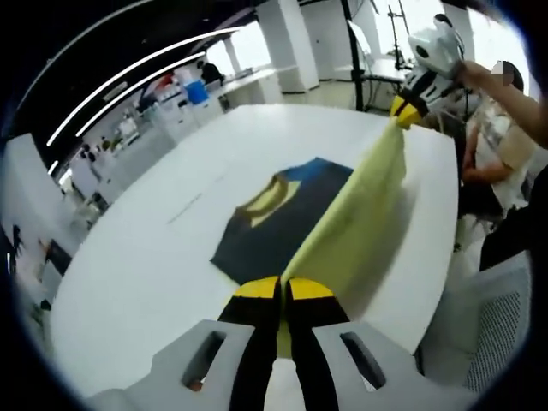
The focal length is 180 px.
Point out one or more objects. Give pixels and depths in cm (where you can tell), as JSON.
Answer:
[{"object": "white mesh chair", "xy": [487, 324]}, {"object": "dark grey panel", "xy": [270, 232], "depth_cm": 31.6}, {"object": "person", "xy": [505, 128]}, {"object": "white table", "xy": [128, 282]}]

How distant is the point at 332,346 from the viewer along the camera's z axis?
4.5 centimetres

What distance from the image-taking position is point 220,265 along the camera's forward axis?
302 millimetres

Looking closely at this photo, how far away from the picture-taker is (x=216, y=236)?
35.8 centimetres

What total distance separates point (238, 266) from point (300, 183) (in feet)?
0.70

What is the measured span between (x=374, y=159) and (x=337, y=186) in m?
0.17

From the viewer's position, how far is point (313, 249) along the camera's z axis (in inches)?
5.09

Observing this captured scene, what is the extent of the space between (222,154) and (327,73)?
454.9 cm

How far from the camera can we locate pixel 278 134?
597 millimetres

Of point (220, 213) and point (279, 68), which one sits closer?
point (220, 213)

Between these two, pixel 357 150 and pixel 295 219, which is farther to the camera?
pixel 357 150

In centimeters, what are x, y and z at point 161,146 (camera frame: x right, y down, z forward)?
(-74.3, -34.5, 90.6)

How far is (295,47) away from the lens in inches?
109.98

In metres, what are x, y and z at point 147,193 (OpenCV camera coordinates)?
(-0.546, -0.040, 0.594)

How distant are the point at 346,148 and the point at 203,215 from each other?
406mm

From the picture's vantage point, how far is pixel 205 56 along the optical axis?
4.11 m

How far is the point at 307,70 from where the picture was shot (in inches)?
128.57

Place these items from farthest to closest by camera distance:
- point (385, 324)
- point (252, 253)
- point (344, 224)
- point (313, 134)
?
point (313, 134) > point (252, 253) > point (385, 324) > point (344, 224)
